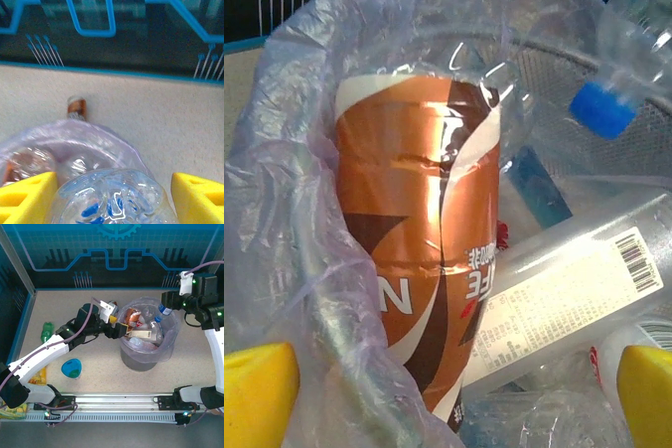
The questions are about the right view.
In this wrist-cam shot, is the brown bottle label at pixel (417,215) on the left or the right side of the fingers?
left
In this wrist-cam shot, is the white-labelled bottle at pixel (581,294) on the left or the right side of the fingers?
right
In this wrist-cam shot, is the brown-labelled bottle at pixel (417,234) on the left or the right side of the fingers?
left
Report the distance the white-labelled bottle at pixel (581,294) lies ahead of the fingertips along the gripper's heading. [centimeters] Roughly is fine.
8
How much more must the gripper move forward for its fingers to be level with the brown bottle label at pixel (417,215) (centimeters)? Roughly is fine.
4
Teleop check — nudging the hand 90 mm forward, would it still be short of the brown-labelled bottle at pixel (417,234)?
No
